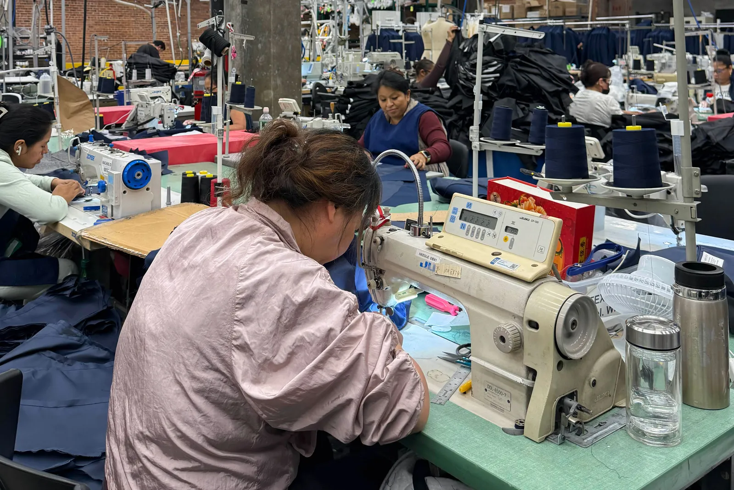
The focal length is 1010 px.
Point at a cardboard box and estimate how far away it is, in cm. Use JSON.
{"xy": [550, 207], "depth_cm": 212.8}
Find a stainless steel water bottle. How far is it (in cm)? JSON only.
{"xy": [703, 334], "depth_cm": 161.9}
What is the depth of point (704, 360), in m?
1.626
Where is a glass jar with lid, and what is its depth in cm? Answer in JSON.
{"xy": [653, 380], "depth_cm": 159.8}
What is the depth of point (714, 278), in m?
1.611
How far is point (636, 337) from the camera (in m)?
1.565
